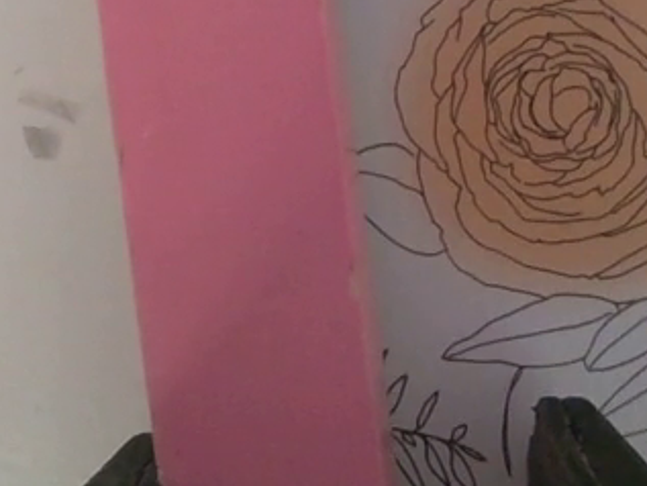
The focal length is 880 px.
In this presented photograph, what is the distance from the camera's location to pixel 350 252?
3.28 inches

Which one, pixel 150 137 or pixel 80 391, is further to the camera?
pixel 80 391

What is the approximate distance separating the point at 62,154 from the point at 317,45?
37mm

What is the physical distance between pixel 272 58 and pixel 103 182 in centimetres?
3.1

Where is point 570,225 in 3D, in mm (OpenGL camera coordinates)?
(27, 2, -97)

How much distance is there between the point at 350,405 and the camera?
0.09 meters

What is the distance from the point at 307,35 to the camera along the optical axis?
8.2 centimetres

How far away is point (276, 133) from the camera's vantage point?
0.08m

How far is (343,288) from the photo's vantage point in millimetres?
84

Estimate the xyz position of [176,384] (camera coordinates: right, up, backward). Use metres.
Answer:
(-0.014, -0.013, -0.085)

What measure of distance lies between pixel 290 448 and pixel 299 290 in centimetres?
1.5

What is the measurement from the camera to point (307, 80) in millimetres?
82

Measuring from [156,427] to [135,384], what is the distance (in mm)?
22

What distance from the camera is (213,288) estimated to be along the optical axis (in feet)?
0.28

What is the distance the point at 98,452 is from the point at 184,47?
0.05 metres

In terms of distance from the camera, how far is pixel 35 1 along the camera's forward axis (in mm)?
100

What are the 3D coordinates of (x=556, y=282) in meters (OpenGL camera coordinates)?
(0.026, -0.004, -0.098)

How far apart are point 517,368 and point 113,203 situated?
1.96 inches

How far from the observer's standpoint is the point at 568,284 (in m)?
0.10

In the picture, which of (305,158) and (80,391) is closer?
(305,158)
